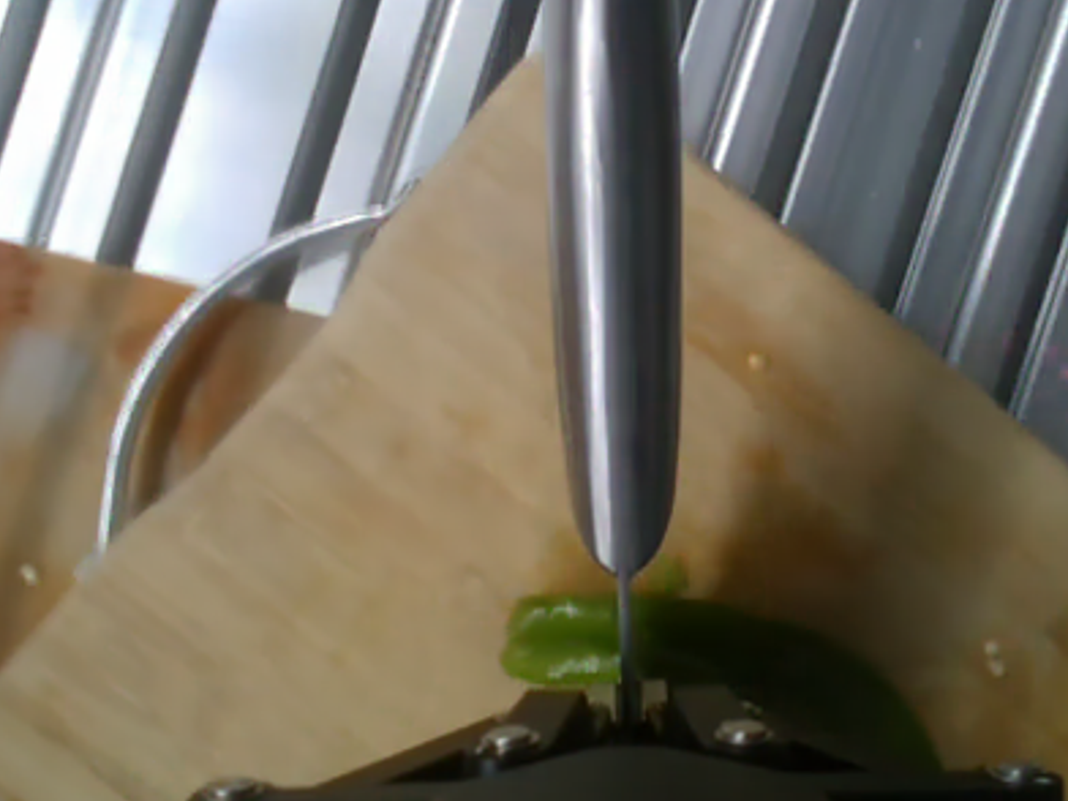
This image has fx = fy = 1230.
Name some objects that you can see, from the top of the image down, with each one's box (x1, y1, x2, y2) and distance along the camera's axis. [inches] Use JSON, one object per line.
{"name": "metal ring handle", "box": [82, 183, 411, 572], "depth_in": 12.5}
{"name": "green pepper slice", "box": [501, 594, 937, 768], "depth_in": 12.4}

